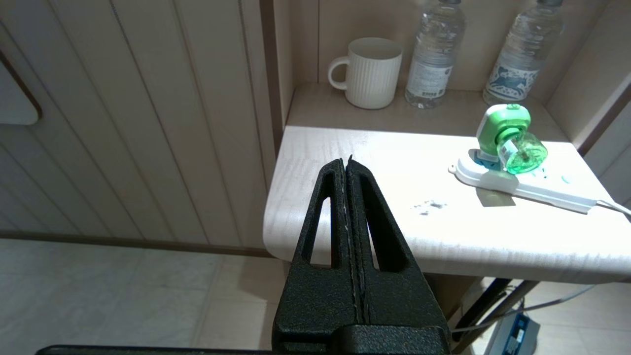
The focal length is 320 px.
Which would the camera see as farther away: the mug or the white power strip? Answer in a sentence. -> Between the white power strip and the mug, the one that lies farther from the camera is the mug.
How far is it from the mug at pixel (362, 90) over to the white power strip at pixel (540, 185)? Answer in a sentence. -> The 3D distance between the mug at pixel (362, 90) and the white power strip at pixel (540, 185) comes to 30.0 cm.
how wide the mug is? Answer in a sentence. -> The breadth of the mug is about 11.6 cm.
